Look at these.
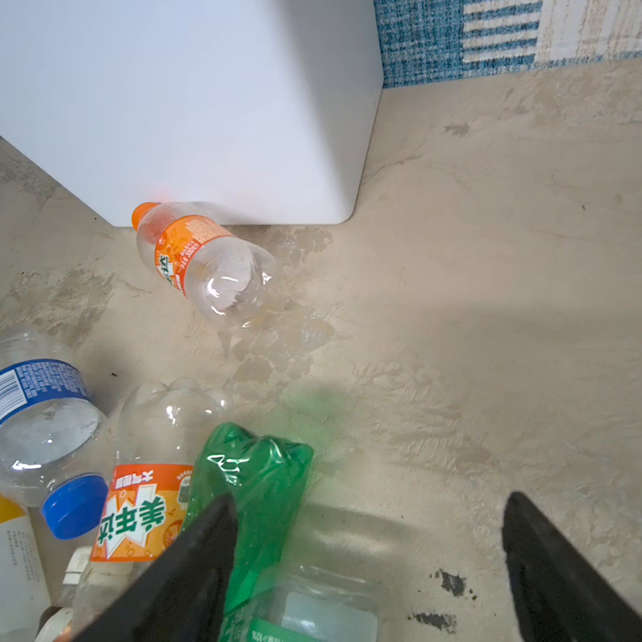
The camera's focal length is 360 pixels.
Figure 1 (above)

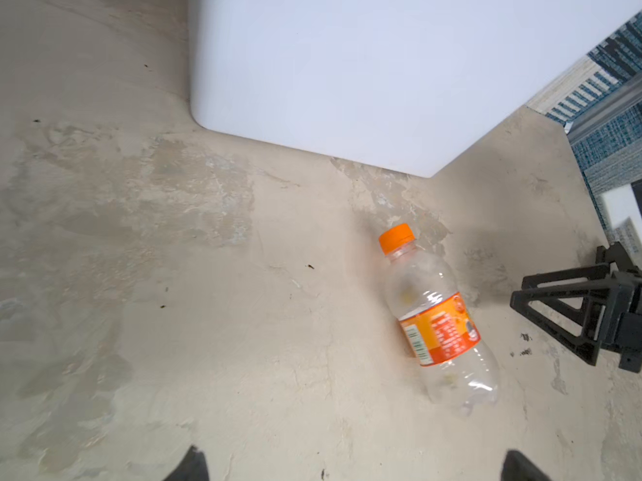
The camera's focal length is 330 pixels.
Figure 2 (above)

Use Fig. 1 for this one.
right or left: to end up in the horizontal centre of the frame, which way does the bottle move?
right

